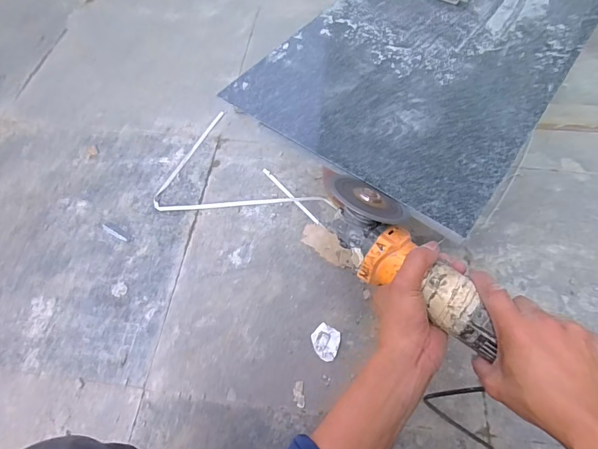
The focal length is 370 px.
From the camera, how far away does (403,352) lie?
0.36m

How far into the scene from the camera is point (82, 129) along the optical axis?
101.8 cm

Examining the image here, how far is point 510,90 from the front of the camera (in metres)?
0.56

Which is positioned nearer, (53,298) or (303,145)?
(303,145)

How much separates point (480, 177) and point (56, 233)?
86.9cm

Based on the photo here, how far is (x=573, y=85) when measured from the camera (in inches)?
44.04

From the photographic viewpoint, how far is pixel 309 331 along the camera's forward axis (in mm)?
725

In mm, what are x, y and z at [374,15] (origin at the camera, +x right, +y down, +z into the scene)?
(133, -369, 662)

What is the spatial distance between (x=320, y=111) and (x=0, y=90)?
1.08 metres

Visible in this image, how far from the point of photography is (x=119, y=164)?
0.94 meters

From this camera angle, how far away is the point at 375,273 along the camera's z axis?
424 mm

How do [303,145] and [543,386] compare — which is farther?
[303,145]

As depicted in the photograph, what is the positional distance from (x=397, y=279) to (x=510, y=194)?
25.90 inches

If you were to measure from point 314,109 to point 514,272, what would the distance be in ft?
1.85

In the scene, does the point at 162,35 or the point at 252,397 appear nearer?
the point at 252,397

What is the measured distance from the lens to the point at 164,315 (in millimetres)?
743

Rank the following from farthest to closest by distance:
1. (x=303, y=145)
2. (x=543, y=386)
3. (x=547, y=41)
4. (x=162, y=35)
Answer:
(x=162, y=35), (x=547, y=41), (x=303, y=145), (x=543, y=386)

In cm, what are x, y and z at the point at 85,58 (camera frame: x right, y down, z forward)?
(-64.8, -50.5, 114.0)

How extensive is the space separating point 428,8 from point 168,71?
791mm

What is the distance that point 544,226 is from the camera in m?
0.85

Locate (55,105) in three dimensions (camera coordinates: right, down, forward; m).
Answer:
(-0.684, -0.334, 1.052)

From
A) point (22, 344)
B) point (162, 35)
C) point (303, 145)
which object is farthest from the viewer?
point (162, 35)

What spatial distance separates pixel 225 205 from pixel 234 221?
0.05 m
